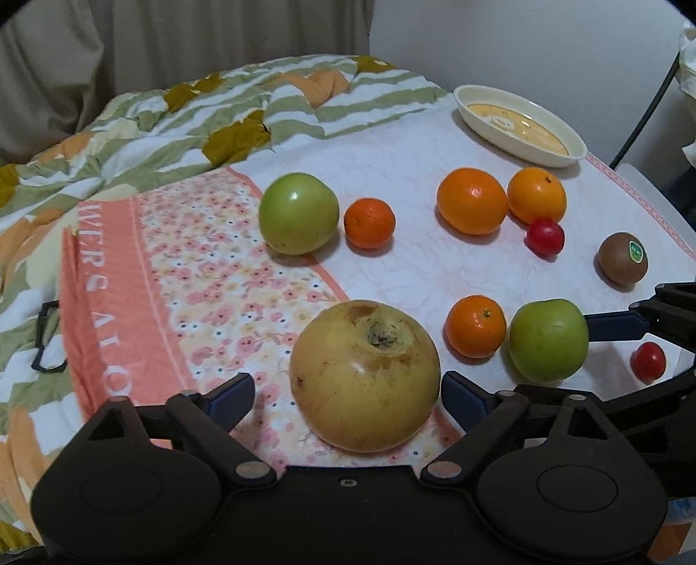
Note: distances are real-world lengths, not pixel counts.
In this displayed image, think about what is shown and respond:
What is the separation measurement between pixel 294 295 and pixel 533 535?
0.615 ft

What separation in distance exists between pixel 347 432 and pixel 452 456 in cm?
6.4

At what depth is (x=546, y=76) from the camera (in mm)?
655

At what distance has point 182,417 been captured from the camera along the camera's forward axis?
0.267ft

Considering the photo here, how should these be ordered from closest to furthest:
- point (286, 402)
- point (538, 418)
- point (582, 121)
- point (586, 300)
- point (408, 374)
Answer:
point (538, 418) < point (408, 374) < point (286, 402) < point (586, 300) < point (582, 121)

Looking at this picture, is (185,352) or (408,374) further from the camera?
(185,352)

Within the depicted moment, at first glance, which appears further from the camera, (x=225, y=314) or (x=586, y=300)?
(x=586, y=300)

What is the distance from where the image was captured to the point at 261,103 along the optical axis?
0.703m

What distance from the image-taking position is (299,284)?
0.695 ft

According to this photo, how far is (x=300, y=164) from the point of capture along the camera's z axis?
285 millimetres

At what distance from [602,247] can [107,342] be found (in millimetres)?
409

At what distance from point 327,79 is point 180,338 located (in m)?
0.907

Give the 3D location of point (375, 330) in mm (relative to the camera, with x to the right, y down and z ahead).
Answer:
(11, 11, 129)

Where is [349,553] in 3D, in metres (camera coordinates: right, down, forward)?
(0.000, 0.040, 0.040)

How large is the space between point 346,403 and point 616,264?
26.7 centimetres

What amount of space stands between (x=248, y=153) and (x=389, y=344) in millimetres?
596

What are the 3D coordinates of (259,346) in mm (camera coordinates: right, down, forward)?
(-53, 26, 187)

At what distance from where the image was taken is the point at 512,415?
8.2cm

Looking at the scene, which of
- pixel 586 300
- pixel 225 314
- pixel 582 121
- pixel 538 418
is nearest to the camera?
pixel 538 418

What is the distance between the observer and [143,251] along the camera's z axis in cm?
22.2

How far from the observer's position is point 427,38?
2.940 ft

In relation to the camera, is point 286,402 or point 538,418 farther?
point 286,402

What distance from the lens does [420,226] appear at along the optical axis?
248 millimetres
